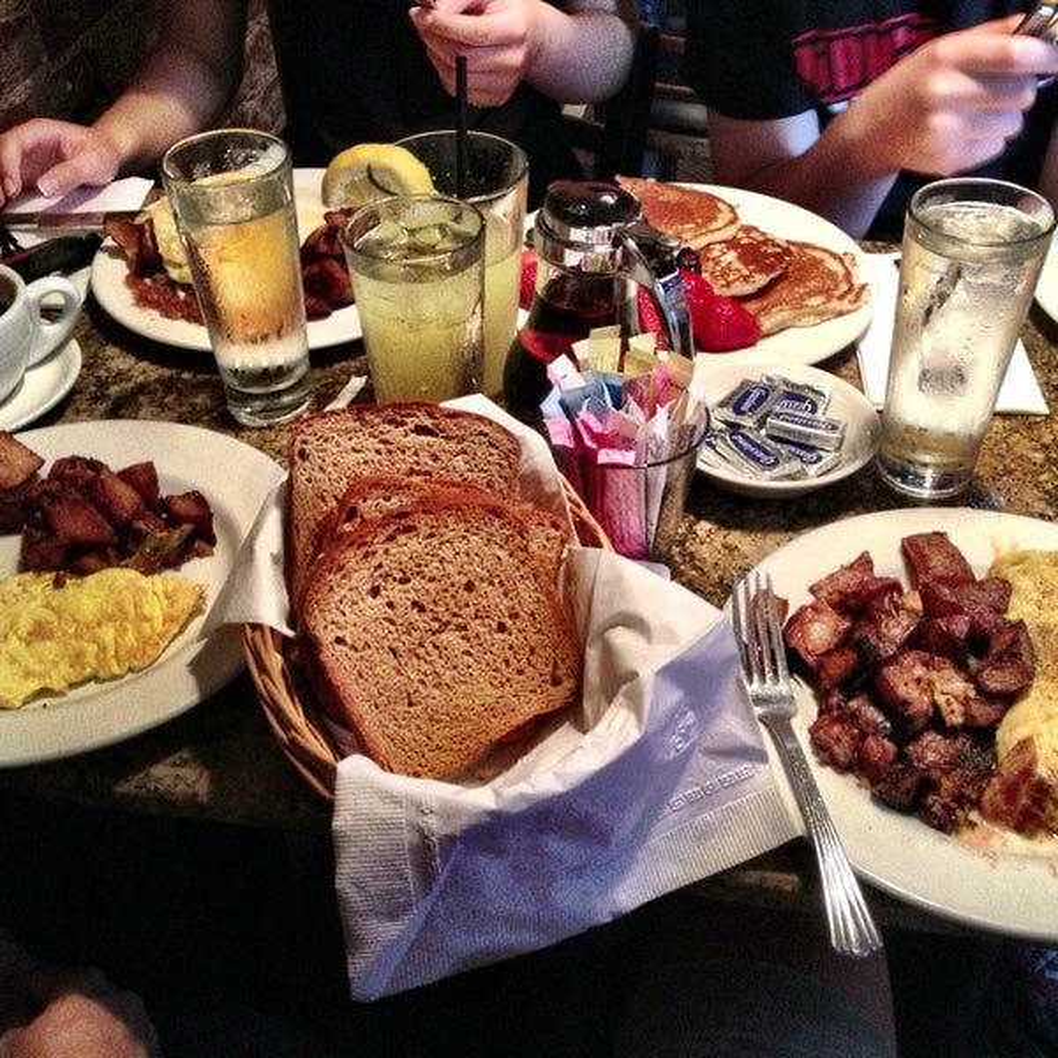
To fit around the paper napkin on table at (563, 794), the fingers should spread 21.3 cm.
To fit around the sliced brown bread at (438, 632), the fingers should spread 11.0 cm.
In the real scene, the wicker bread basket at (304, 707) and the glass of lemonade at (244, 267) are separated by 28.6 cm, point to point.
In terms of distance to the camera, between the glass of water with ice at (956, 327) and the silver fork the larger belongs to the glass of water with ice.
Taking its longest dimension, the glass of water with ice at (956, 327) measures about 15.8 cm.
The estimated length of the glass of lemonade at (244, 267) is 16.0 cm.
Between the glass of lemonade at (244, 267) and the wicker bread basket, the object deeper in the scene is the glass of lemonade.
Out of the sliced brown bread at (438, 632) and the paper napkin on table at (563, 794), the one further from the camera is the sliced brown bread.
